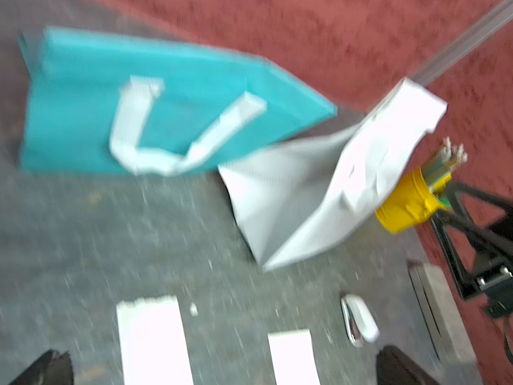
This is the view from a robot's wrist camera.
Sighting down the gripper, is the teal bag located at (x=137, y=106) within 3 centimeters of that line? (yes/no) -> No.
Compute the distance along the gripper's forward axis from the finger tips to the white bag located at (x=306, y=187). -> ~29.5 centimeters.
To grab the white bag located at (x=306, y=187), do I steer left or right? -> Right.
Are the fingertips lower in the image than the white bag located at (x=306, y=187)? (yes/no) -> Yes.
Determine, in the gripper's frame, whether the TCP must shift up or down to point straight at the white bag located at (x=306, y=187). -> Down.
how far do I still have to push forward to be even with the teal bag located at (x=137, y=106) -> ~18.9 centimeters.
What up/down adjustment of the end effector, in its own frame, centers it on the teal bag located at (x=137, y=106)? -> Up by 2.5 centimeters.
